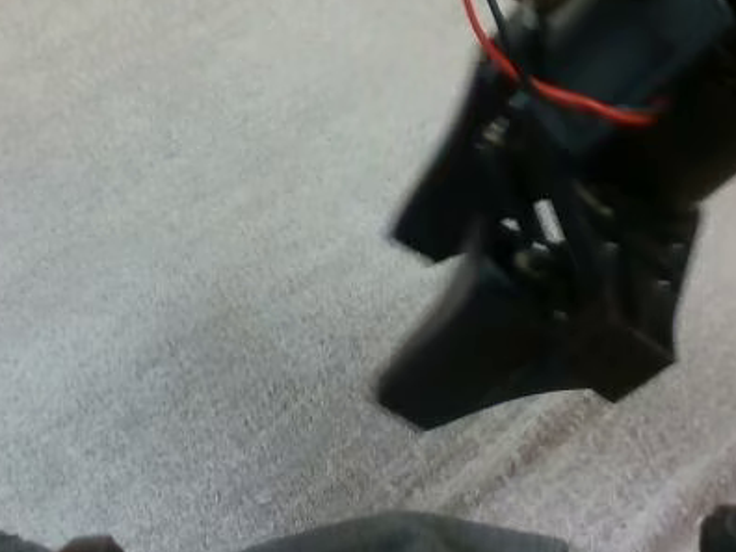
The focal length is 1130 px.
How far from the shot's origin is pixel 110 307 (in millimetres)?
517

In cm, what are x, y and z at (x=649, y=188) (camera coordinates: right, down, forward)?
(6.8, -2.1, 27.7)

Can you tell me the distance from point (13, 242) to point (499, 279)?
1.062 feet

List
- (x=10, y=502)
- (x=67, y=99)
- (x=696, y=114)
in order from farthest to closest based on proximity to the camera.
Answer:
(x=67, y=99) → (x=10, y=502) → (x=696, y=114)

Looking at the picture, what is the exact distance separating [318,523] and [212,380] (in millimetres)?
83

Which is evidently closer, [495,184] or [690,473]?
[495,184]

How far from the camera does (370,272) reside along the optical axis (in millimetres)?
553

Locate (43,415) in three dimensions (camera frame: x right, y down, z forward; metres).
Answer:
(-0.136, 0.058, 0.473)

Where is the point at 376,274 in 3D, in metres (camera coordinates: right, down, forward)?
(0.004, -0.001, 0.552)

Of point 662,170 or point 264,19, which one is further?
point 264,19

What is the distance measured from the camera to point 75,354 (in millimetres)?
496

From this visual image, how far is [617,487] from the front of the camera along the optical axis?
488 mm

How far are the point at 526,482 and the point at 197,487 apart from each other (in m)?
0.139

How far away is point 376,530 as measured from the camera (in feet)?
1.497

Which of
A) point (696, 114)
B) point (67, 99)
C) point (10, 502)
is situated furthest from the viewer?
point (67, 99)

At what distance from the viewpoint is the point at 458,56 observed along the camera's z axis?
67.7 centimetres

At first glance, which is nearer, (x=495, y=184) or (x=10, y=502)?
(x=495, y=184)

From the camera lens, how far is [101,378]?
1.605 ft

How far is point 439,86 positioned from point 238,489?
0.293 metres

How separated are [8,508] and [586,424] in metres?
0.249

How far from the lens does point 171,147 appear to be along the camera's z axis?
1.947 ft

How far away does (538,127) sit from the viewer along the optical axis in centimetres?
27.6

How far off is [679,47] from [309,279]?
0.315m
